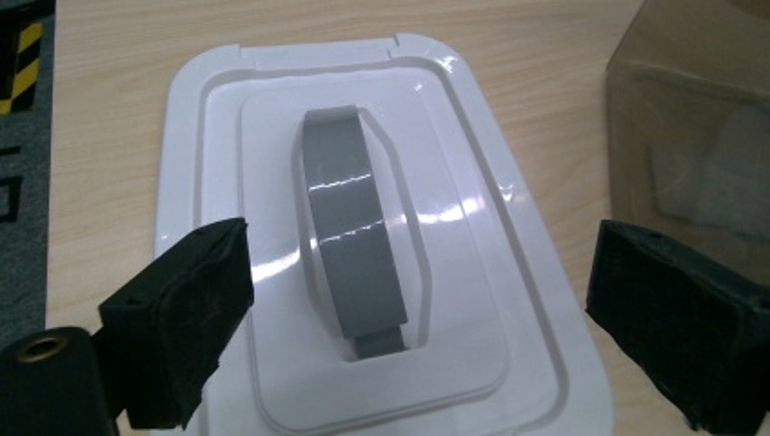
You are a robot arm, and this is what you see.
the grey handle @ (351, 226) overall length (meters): 0.099
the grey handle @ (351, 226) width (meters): 0.024
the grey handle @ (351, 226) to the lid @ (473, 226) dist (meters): 0.070
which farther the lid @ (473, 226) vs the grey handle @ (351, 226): lid
